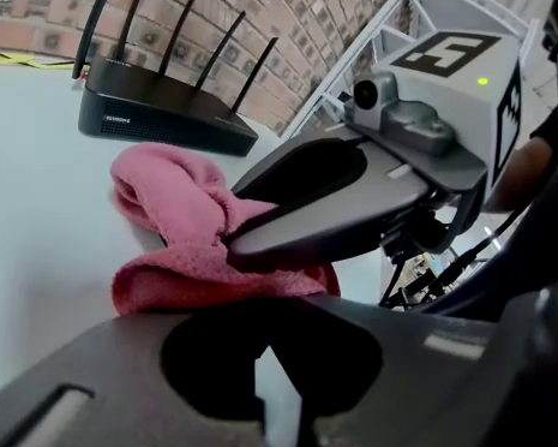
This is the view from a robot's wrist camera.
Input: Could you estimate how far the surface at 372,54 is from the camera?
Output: About 69.0cm from the camera.
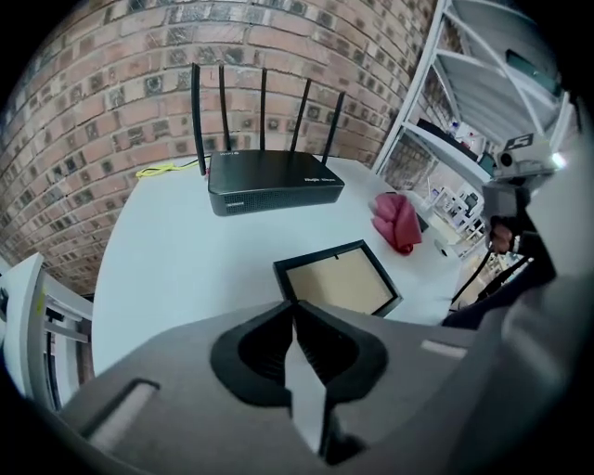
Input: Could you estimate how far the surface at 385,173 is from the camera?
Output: About 78.1cm from the camera.
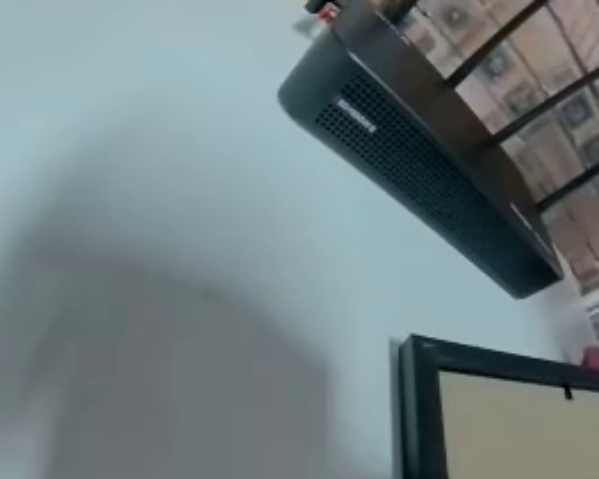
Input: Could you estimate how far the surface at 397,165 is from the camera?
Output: About 19.2cm from the camera.
